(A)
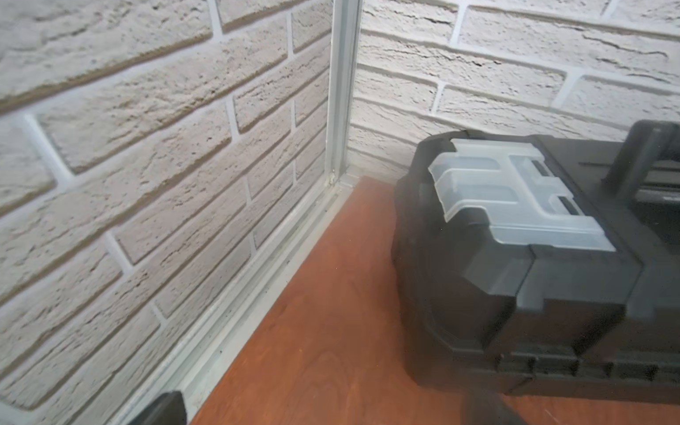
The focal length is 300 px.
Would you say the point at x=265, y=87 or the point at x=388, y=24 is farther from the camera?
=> The point at x=388, y=24
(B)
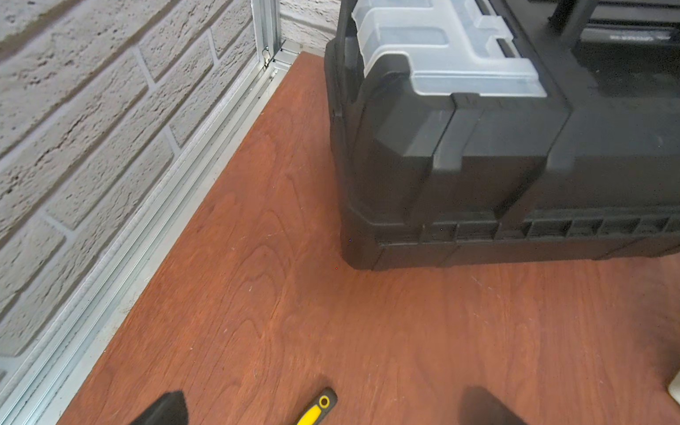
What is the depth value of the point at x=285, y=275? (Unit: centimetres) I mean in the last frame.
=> 30.5 centimeters
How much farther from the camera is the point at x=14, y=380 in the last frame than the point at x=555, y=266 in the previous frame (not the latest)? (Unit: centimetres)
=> 5.8 centimeters
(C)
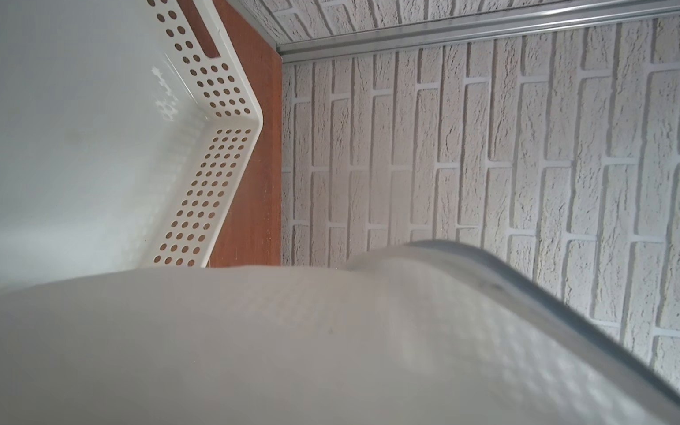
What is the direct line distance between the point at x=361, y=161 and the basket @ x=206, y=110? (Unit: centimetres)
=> 33.6 centimeters
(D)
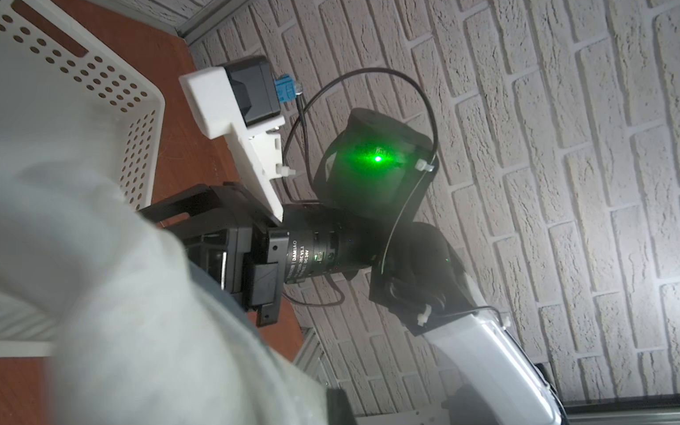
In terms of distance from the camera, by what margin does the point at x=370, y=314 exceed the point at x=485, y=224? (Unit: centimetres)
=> 11.6 centimeters
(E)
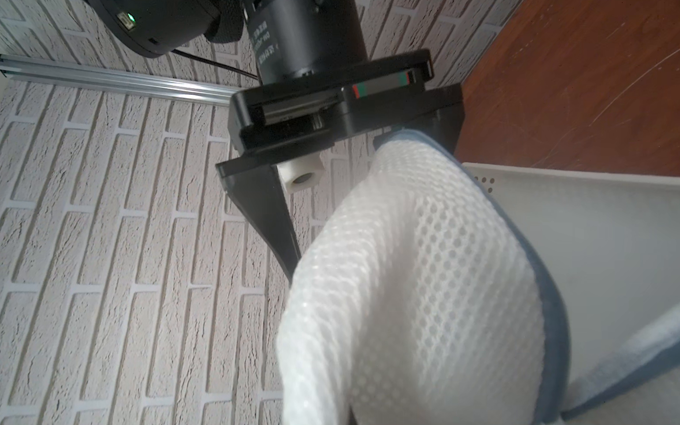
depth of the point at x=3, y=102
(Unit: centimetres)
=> 57.2 centimeters
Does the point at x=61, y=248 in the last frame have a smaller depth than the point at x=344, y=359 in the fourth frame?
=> Yep
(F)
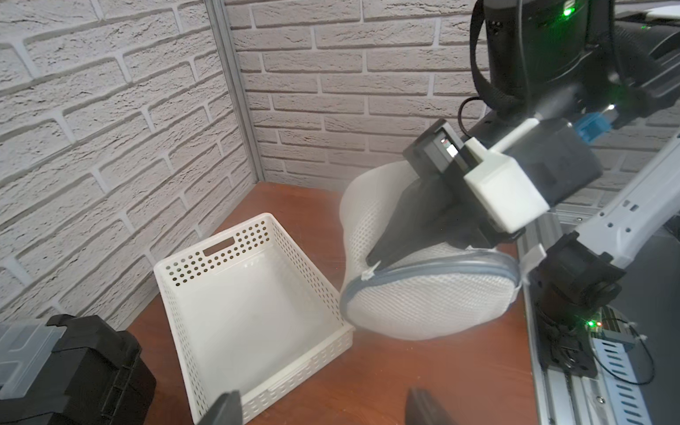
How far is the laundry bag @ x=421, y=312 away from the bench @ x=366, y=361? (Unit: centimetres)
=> 28.3 centimeters
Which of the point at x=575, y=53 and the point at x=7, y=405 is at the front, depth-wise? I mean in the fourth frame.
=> The point at x=7, y=405
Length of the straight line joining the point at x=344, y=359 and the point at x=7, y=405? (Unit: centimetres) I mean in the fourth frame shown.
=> 62.9 centimeters
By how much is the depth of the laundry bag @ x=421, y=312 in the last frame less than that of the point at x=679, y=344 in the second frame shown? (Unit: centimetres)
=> 7.7 centimeters
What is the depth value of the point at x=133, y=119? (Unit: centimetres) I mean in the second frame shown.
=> 30.1 centimeters
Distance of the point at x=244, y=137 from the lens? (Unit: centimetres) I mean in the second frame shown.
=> 39.1 centimeters
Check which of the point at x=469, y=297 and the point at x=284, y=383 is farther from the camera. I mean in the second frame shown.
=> The point at x=469, y=297
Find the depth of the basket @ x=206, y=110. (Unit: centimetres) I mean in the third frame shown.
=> 41.5 centimeters
